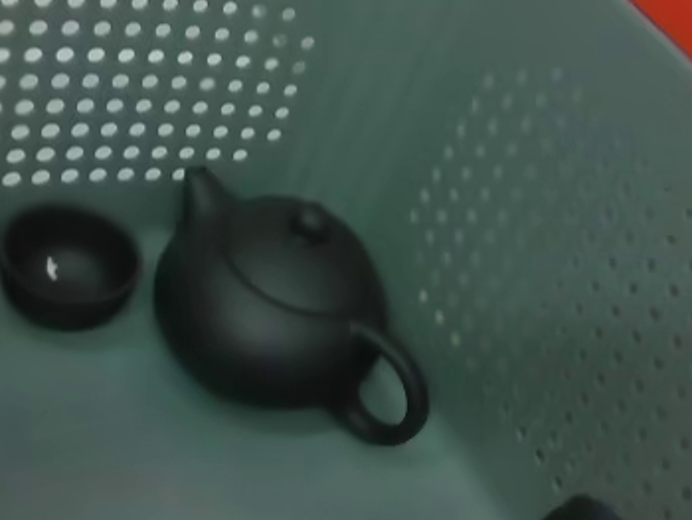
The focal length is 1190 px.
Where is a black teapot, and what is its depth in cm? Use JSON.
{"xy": [269, 299], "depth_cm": 39.0}
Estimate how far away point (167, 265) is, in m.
0.410
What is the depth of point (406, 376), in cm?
40.3
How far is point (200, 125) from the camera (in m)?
0.414
